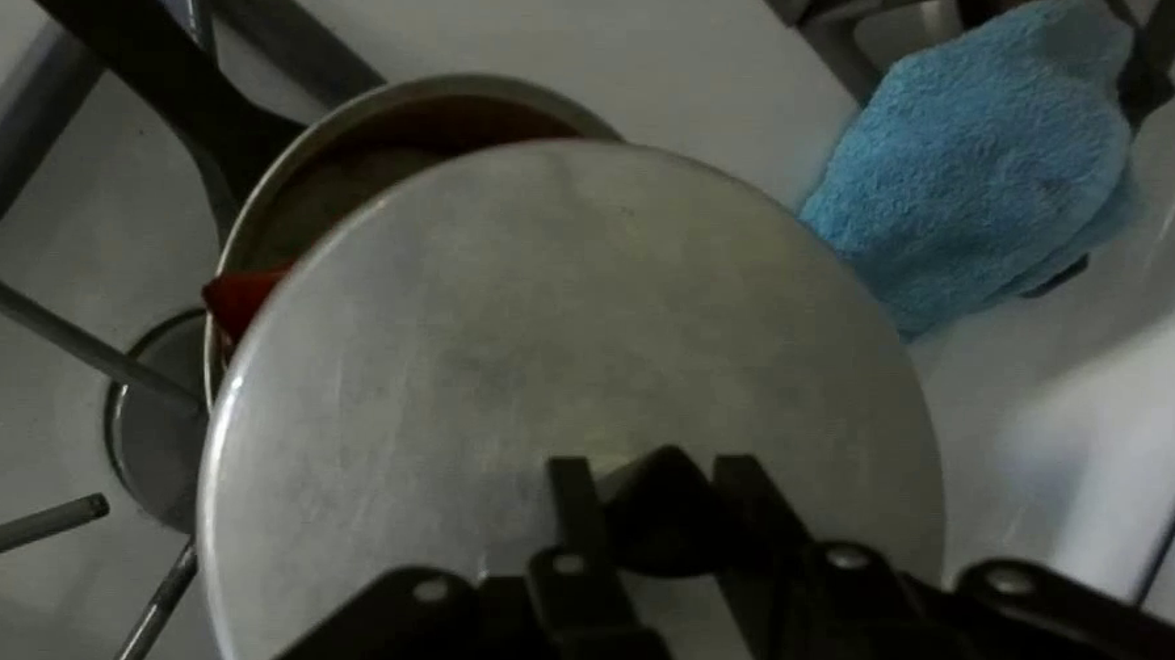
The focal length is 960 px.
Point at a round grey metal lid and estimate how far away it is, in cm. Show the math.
Location: (569, 303)
Opposite edges: (210, 433), (896, 337)
Apparent size = sqrt((896 - 210)**2 + (433 - 337)**2) = 693 px
Actual size ~ 13.6 cm
Distance from the camera = focal length * actual size / apparent size = 960 * 13.6 / 693 = 18.8 cm
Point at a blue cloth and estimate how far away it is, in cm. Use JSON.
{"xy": [972, 192], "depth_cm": 42.5}
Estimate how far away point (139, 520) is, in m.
0.340
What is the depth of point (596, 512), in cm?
14.5
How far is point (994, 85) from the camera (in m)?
0.417
